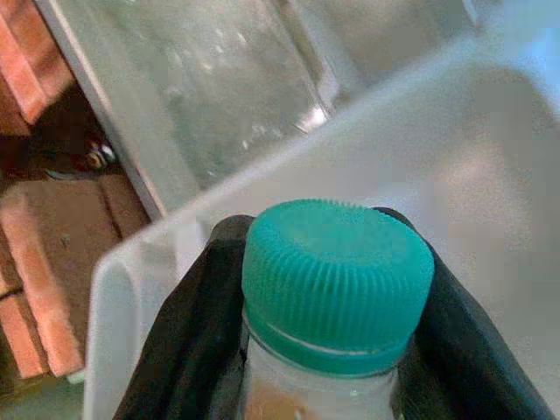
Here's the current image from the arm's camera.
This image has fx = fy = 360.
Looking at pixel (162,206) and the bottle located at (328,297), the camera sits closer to the bottle located at (328,297).
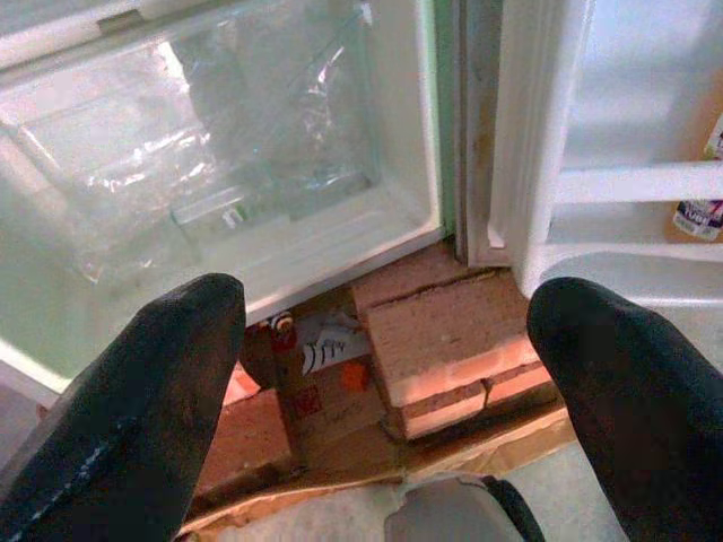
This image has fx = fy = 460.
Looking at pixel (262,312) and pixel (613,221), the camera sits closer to pixel (613,221).
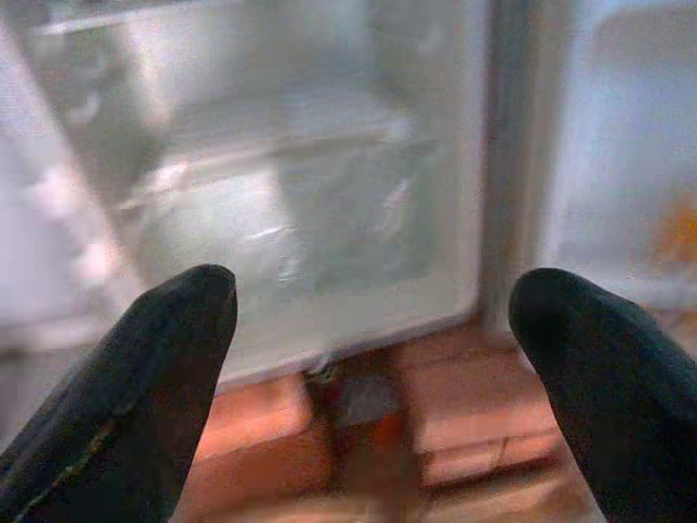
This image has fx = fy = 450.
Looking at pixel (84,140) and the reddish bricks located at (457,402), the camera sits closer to pixel (84,140).
